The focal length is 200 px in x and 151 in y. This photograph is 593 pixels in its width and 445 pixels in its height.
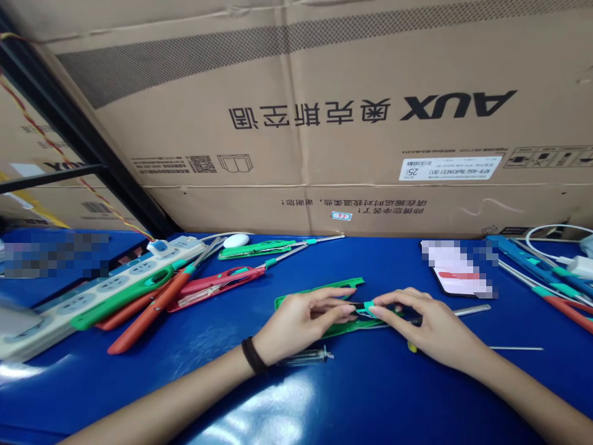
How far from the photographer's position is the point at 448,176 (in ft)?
1.008

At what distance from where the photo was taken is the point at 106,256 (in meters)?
0.528

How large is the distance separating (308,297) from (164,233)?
1.577ft

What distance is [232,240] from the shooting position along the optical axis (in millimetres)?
469

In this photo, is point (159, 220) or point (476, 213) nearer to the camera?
point (476, 213)

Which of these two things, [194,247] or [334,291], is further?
[194,247]

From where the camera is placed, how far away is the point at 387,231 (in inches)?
16.94

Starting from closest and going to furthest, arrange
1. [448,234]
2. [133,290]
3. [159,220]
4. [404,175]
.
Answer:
[404,175] < [133,290] < [448,234] < [159,220]

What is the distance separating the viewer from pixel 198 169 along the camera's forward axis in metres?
0.404

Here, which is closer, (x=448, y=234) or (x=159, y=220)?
(x=448, y=234)

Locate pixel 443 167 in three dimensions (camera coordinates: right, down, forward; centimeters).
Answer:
(24.1, -12.0, 29.8)

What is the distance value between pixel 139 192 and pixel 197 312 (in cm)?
36.8

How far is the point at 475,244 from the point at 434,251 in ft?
0.251

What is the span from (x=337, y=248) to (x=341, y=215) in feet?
0.316

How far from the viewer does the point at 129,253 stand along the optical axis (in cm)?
55.4

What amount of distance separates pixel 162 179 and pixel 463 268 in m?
0.642

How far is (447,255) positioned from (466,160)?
9.35 inches

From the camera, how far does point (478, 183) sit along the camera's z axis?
307 mm

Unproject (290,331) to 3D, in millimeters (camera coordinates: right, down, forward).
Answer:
(-5, 153, 214)

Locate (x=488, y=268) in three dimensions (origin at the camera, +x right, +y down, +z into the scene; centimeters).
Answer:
(34.2, 11.0, 31.6)

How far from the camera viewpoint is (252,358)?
200 millimetres

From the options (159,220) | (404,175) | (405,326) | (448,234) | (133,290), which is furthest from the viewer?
(159,220)

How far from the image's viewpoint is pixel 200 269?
0.418 metres
